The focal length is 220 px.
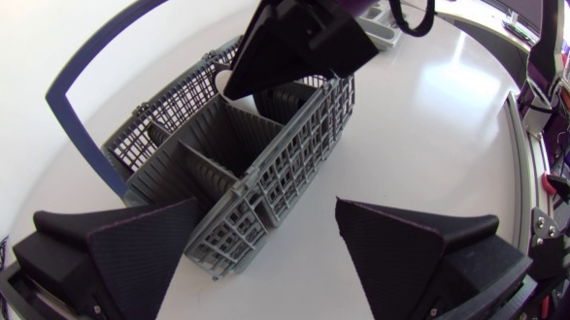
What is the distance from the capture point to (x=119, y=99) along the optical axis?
0.439m

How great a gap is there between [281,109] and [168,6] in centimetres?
60.6

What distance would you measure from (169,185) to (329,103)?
0.496 ft

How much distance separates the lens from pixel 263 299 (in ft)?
0.588

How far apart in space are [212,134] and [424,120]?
294mm

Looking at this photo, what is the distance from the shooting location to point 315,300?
175mm

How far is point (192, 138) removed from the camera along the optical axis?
0.174 meters

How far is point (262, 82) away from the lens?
0.140 meters

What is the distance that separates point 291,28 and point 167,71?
51.0 cm

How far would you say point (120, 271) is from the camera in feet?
0.138

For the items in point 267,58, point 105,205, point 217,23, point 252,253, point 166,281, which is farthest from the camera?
point 217,23

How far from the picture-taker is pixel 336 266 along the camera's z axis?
19.2 cm

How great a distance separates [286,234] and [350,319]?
111 mm

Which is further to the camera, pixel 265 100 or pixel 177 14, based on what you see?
pixel 177 14

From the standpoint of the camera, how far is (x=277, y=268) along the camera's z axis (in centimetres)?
19.7

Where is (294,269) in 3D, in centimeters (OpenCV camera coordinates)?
(1.1, 10.6, 19.5)

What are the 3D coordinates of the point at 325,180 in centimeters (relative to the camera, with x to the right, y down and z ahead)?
(4.7, 2.4, 24.8)

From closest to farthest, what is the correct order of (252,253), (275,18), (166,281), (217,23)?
1. (166,281)
2. (275,18)
3. (252,253)
4. (217,23)

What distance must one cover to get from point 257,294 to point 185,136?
0.527ft

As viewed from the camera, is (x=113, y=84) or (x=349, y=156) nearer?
(x=349, y=156)

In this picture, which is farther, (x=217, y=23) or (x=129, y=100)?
(x=217, y=23)

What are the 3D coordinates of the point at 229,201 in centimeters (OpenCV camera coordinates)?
(-3.1, 2.4, 12.2)

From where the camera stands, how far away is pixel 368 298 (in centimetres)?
7.3
